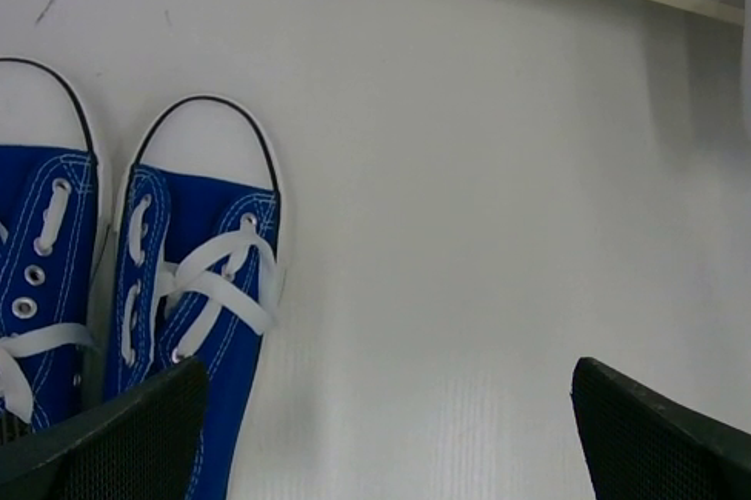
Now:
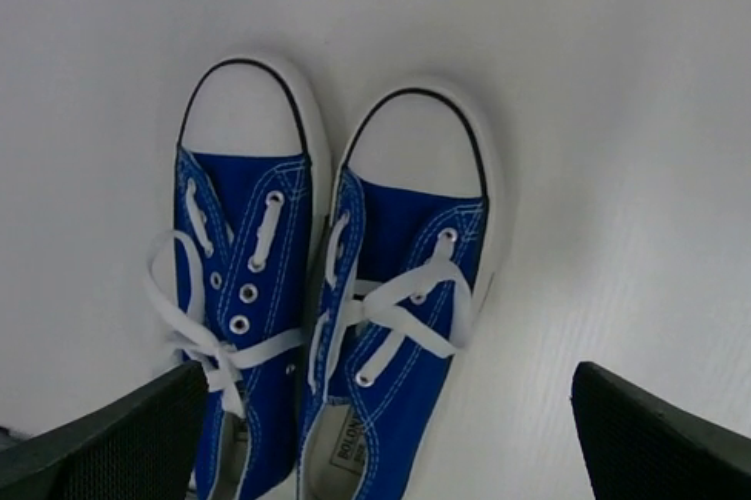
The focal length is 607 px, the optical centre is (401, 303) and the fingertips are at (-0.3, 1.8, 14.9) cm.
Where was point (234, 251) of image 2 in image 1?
[15, 232]
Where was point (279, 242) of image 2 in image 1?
[66, 231]
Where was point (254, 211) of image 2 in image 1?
[39, 194]
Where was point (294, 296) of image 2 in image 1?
[82, 292]
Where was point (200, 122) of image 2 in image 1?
out of view
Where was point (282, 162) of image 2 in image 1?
[68, 153]
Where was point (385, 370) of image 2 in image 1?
[203, 344]
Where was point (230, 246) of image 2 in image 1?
[3, 236]
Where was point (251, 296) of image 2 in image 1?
[38, 279]
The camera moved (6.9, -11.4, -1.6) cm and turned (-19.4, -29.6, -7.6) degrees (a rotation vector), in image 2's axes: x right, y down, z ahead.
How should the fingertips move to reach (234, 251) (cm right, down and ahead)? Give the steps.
Same point in image 1: (15, 232)
Lens distortion: small
Without the rotation = (15, 232) rotated by (19.4, 29.6, 7.6) degrees = (379, 4)
Disparity in y = 4 − 251 = -247 px
Pixels from centre = 4 − 303 = -299 px
Depth = (focal length × move down − pixels from centre × move ahead) ÷ disparity = (607 × (-11.4) − (-299) × (-1.6)) ÷ (-247) = (-6919.8 − 478.4) ÷ (-247) = -7398.2 ÷ (-247) = 30.0 cm
Right of the camera = (x − centre x) × depth ÷ focal length = (234 − 401) × 30.0 ÷ 607 = -8.3 cm
Down from the camera = (y − centre y) × depth ÷ focal length = (251 − 303) × 30.0 ÷ 607 = -2.6 cm
From the fingertips = (right, down, depth) − fingertips = (-8.3, -2.6, 30.0) − (-0.3, 1.8, 14.9) = (-8.0, -4.4, 15.1) cm
Between the fingers? no
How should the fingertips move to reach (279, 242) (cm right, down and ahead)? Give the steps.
Same point in image 1: (66, 231)
Lens distortion: small
Without the rotation = (66, 231) rotated by (19.4, 29.6, 7.6) degrees = (421, 2)
Disparity in y = 2 − 242 = -240 px
Pixels from centre = 2 − 303 = -301 px
Depth = (focal length × move down − pixels from centre × move ahead) ÷ disparity = (607 × (-11.4) − (-301) × (-1.6)) ÷ (-240) = (-6919.8 − 481.6) ÷ (-240) = -7401.4 ÷ (-240) = 30.8 cm
Right of the camera = (x − centre x) × depth ÷ focal length = (279 − 401) × 30.8 ÷ 607 = -6.2 cm
Down from the camera = (y − centre y) × depth ÷ focal length = (242 − 303) × 30.8 ÷ 607 = -3.1 cm
From the fingertips = (right, down, depth) − fingertips = (-6.2, -3.1, 30.8) − (-0.3, 1.8, 14.9) = (-5.9, -4.9, 15.9) cm
Between the fingers? no
